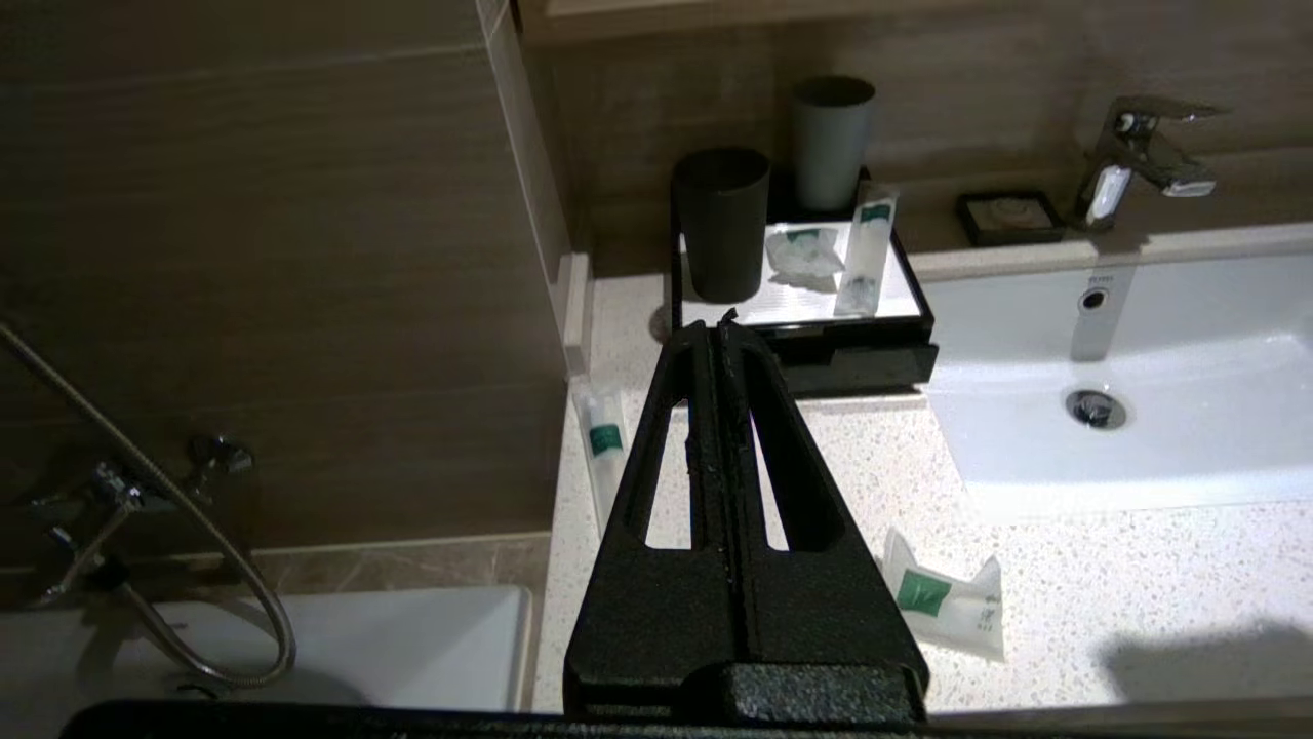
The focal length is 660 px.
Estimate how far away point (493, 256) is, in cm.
52.0
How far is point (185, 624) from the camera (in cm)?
74.5
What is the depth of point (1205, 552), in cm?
43.8
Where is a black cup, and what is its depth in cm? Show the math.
Pixel: (722, 176)
Edges: (721, 149), (721, 302)
Size in the image = 302 - 149 = 153 px
Physical size ≈ 12.5 cm
Depth = focal length · physical size / size in the image = 660 · 12.5 / 153 = 53.9 cm
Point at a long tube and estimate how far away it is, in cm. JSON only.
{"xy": [239, 678], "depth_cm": 70.5}
